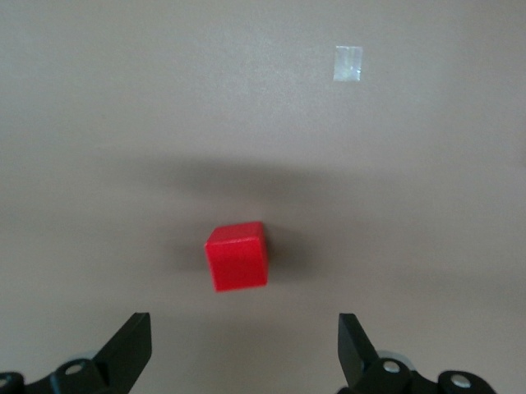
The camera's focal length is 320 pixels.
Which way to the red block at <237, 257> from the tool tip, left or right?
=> left
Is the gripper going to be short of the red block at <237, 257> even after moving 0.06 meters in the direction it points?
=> Yes.
